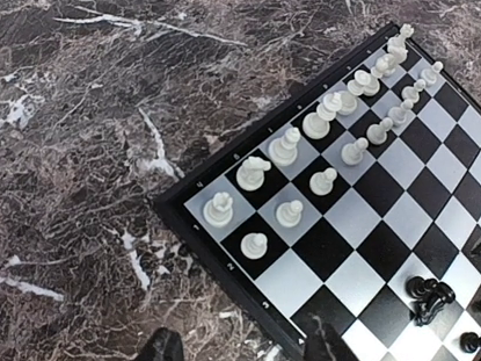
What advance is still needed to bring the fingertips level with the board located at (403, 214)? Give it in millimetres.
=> 155 millimetres.
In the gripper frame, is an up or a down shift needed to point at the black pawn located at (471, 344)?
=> Down.
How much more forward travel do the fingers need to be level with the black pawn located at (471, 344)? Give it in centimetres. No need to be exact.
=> 8 centimetres.
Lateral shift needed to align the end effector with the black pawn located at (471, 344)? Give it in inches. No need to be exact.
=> 6 inches right.
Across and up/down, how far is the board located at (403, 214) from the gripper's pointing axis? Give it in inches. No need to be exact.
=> 5 inches right / 3 inches down.
